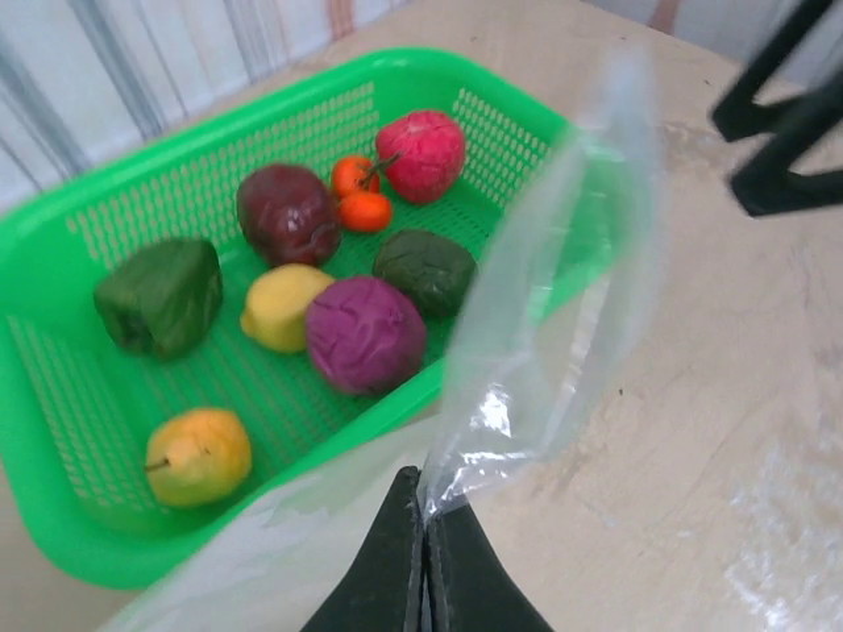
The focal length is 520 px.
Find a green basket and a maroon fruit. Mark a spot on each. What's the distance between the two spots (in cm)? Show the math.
Green basket: at (86, 402), depth ≈ 30.0 cm
Maroon fruit: at (287, 216), depth ≈ 35.0 cm
Gap in the image plane ≈ 16.0 cm
Depth gap = 35.0 − 30.0 = 5.0 cm
Distance = √(gap in the image plane² + depth gap²) = √(16.0² + 5.0²) = 16.8 cm
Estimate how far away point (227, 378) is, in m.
0.353
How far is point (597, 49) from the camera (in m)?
0.586
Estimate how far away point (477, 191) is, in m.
0.437
